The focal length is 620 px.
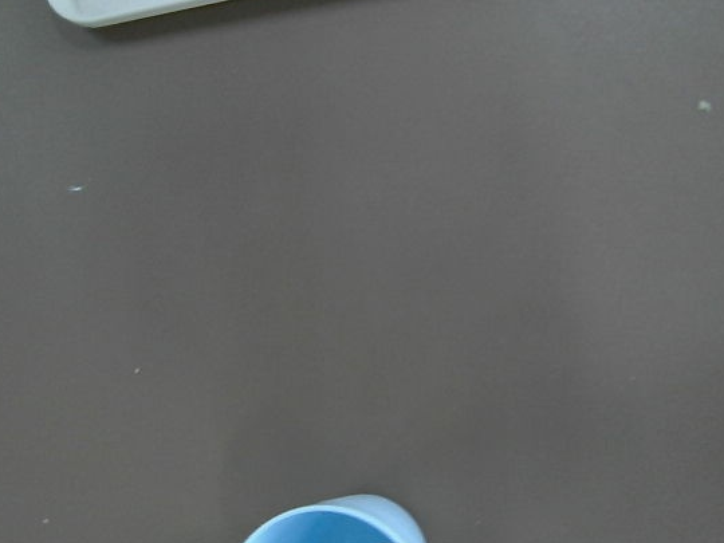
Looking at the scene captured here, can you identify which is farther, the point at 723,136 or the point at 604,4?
the point at 604,4

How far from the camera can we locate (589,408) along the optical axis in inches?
11.13

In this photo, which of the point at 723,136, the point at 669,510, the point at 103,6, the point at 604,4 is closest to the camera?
the point at 669,510

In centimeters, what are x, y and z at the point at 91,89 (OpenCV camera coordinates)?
(-15.9, -10.7, 36.9)

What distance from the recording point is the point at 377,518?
0.225 meters

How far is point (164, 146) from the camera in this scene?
1.156 feet

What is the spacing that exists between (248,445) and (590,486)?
16.5cm

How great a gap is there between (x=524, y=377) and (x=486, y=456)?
0.041 m

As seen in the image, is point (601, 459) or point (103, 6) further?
point (103, 6)

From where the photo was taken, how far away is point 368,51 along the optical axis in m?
0.337

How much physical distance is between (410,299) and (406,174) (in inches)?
2.56

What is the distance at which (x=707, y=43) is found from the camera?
0.986ft

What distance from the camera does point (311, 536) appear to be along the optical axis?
11.08 inches

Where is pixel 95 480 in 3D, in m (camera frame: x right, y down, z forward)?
(-0.140, 0.110, 0.326)

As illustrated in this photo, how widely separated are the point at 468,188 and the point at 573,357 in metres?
0.097

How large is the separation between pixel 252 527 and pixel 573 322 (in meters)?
0.186

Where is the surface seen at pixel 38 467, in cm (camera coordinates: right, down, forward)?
(-17.5, 10.6, 33.4)

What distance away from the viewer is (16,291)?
35.6 cm

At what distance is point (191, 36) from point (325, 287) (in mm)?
169

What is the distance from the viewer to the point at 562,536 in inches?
10.83

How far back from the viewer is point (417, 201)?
31.7 cm

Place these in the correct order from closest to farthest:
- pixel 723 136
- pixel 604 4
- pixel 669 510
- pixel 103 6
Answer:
pixel 669 510, pixel 723 136, pixel 604 4, pixel 103 6

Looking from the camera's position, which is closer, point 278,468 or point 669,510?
point 669,510
